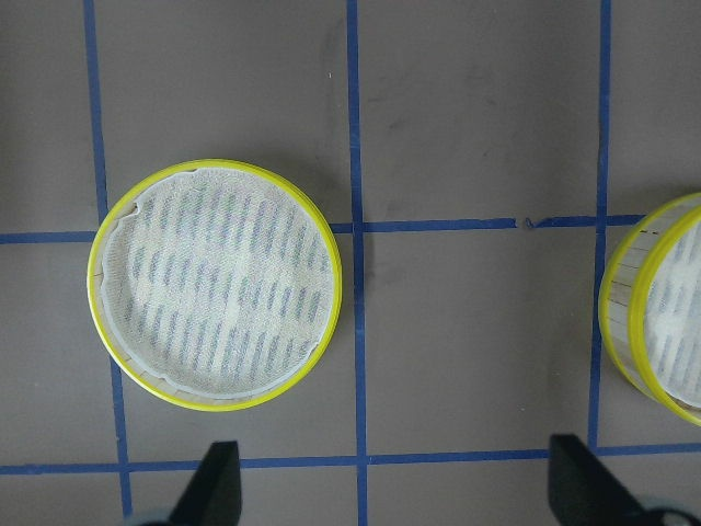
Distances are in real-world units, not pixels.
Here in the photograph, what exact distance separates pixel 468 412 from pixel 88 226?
419 mm

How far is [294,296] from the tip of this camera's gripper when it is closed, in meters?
0.32

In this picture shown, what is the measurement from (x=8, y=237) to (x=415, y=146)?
403 mm

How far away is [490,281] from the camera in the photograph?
501 millimetres

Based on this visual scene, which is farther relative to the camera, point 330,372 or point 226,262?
point 330,372

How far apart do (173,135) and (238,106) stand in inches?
2.64

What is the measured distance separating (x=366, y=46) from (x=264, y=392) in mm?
334

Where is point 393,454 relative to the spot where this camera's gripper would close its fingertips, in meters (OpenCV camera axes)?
(0.027, 0.140, 0.362)

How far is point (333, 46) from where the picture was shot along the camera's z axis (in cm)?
47.1

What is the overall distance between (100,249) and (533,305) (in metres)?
0.41

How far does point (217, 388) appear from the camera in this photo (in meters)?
0.47

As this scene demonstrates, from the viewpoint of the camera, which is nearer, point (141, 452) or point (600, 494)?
point (600, 494)

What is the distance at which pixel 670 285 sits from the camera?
0.48m

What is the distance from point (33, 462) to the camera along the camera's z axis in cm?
51.8

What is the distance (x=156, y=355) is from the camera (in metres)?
0.47

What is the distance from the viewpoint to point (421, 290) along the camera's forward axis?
50.1cm

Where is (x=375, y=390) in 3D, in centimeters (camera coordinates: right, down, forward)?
(1.8, 13.3, 51.3)

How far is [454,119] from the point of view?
48.1 cm

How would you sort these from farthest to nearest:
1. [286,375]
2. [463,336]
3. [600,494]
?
[463,336] → [286,375] → [600,494]

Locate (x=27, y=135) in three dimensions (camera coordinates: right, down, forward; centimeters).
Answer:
(-31.2, -11.8, 47.7)

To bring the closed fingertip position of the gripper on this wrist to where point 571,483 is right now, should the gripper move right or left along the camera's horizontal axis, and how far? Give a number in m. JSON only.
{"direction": "right", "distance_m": 0.045}

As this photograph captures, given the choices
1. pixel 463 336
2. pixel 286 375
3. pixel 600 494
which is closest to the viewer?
pixel 600 494

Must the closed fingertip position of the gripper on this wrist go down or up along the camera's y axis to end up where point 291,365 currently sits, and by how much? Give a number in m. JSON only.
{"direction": "down", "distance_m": 0.040}

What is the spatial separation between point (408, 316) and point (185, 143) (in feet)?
0.89

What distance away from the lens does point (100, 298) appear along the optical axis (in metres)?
0.45

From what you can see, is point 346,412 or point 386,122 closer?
point 386,122

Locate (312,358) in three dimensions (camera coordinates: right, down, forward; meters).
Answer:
(-0.039, 0.087, 0.444)
